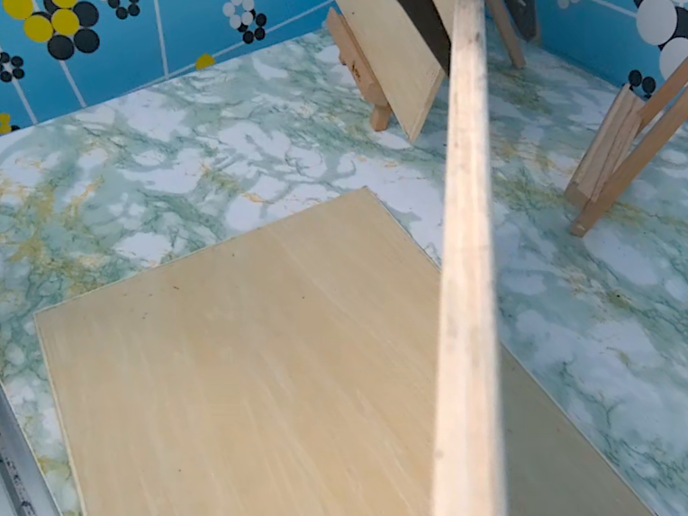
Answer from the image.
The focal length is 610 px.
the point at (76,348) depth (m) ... 0.482
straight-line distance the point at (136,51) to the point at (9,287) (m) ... 0.391
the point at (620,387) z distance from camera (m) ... 0.429
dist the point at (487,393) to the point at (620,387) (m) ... 0.406
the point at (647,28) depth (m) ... 0.694
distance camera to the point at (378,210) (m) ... 0.582
